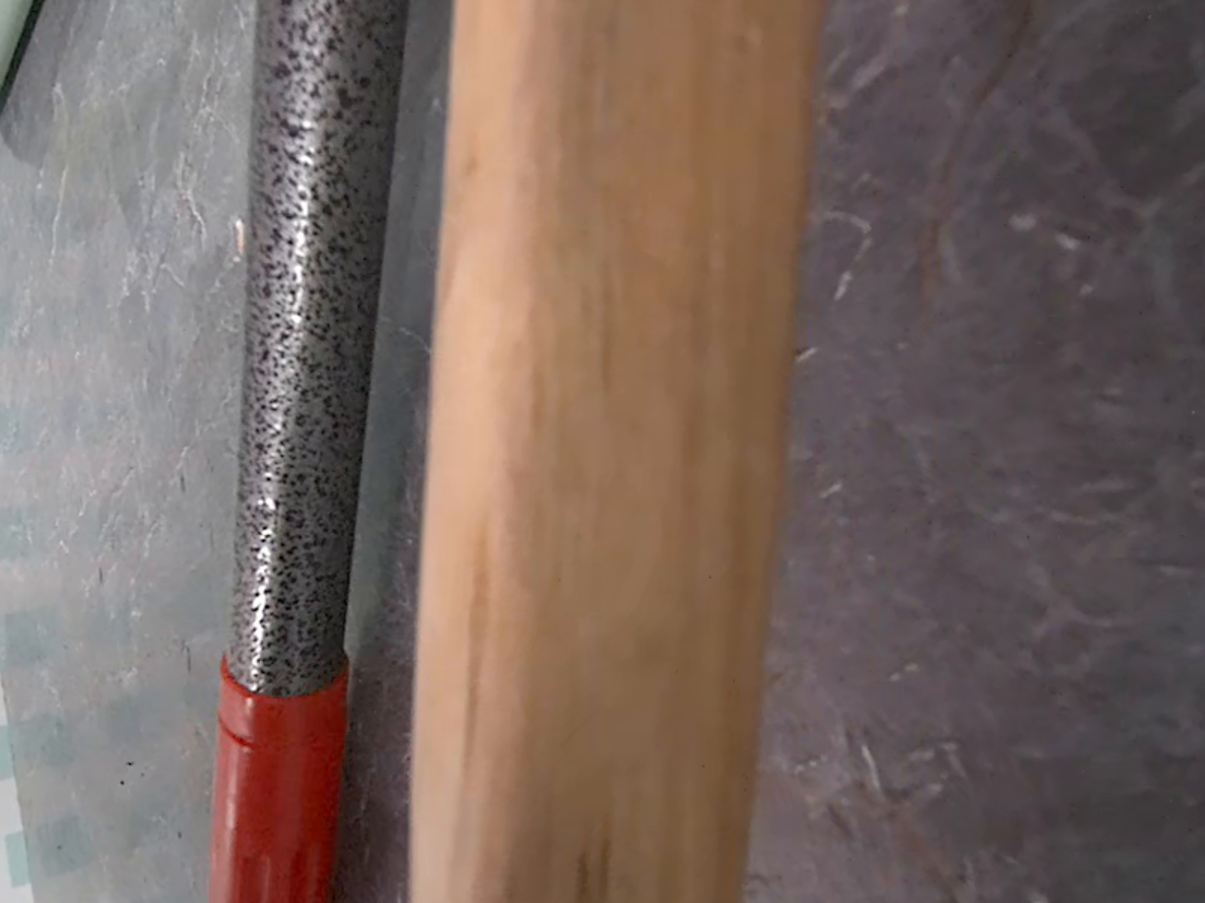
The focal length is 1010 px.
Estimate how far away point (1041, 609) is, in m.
0.10
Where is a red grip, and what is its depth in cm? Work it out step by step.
Position in the image: (277, 773)
Endpoints: (210, 882), (328, 890)
Size in the image = √((328 - 210)² + (890 - 882)²) = 118 px
Physical size ≈ 2.4 cm
Depth = focal length · physical size / size in the image = 1010 · 2.4 / 118 = 20.5 cm
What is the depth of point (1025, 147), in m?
0.09
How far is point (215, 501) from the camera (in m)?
0.26
